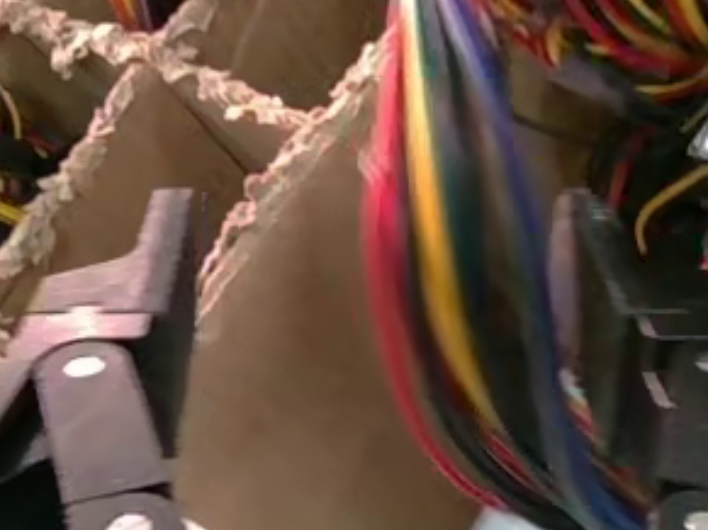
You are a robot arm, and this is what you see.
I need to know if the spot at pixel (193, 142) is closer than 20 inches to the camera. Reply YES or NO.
YES
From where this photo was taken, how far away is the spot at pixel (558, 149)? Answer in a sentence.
Measured from the camera, the spot at pixel (558, 149) is 10.8 inches away.
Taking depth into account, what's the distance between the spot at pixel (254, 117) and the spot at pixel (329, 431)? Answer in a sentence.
A straight line from the spot at pixel (254, 117) to the spot at pixel (329, 431) would be 3.3 inches long.
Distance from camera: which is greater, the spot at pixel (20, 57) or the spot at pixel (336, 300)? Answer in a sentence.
Of the spot at pixel (20, 57) and the spot at pixel (336, 300), the one sitting further away is the spot at pixel (20, 57).
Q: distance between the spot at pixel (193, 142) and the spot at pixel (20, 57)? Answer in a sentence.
distance from the spot at pixel (193, 142) to the spot at pixel (20, 57) is roughly 3.5 inches
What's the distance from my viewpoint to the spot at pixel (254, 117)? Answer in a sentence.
In this image, the depth of the spot at pixel (254, 117) is roughly 11.0 inches.
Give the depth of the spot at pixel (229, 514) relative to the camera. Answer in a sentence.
The depth of the spot at pixel (229, 514) is 10.1 inches.
